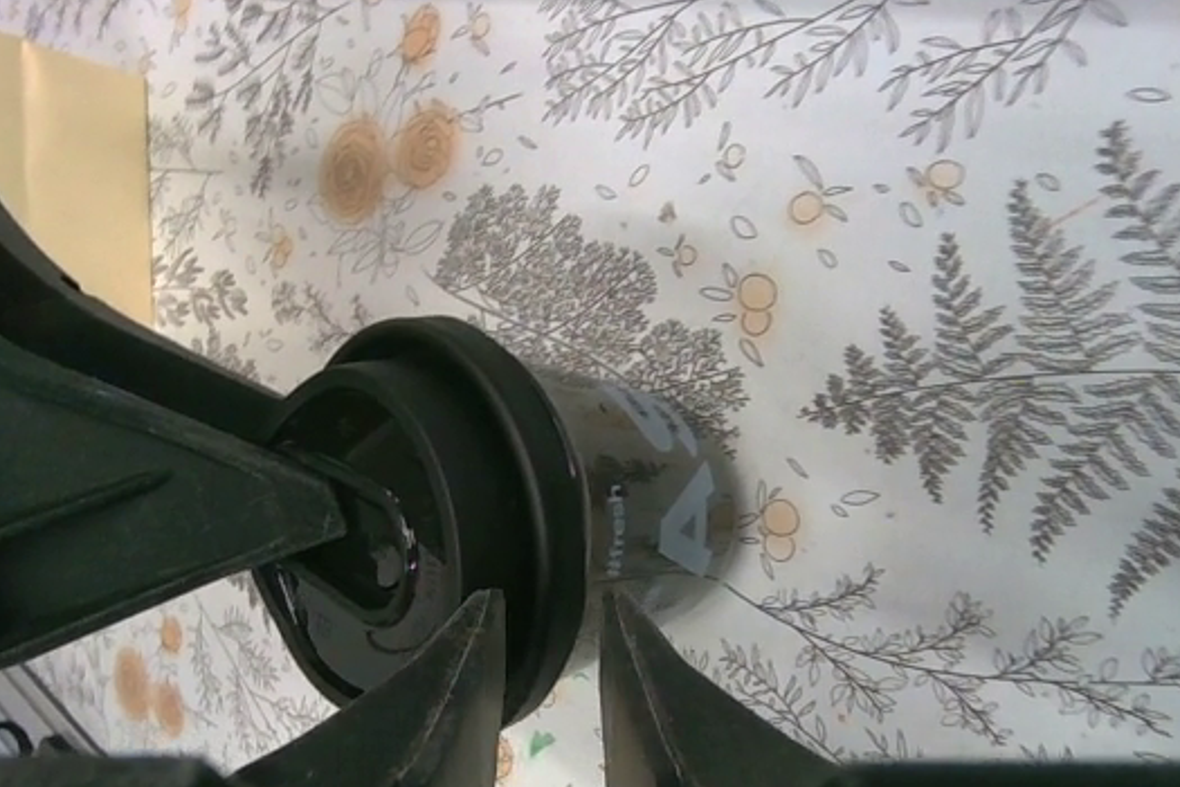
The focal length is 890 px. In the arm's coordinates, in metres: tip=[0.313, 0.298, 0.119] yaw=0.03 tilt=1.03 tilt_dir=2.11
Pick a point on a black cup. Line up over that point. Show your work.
Black cup: pixel (540, 486)
Going straight down, the gripper lands at: (808, 561)
Error right in the image ≈ -0.007 m
Error up in the image ≈ 0.020 m
Image right, in the arm's axes = (cos(yaw), sin(yaw)) = (cos(0.03), sin(0.03)) = (1.000, 0.030)
Image up, in the arm's axes = (-sin(yaw), cos(yaw)) = (-0.030, 1.000)
Move = error right · image right + error up · image up = -0.007 · (1.000, 0.030) + 0.020 · (-0.030, 1.000) = (-0.008, 0.020) m
Goal = tip + move = (0.313, 0.298) + (-0.008, 0.020) = (0.305, 0.318) m
Distance to move = √((-0.008)² + 0.020²) = 0.022 m
Lined up before the move (within 0.02 m)? 0.022 ≥ 0.02, so no
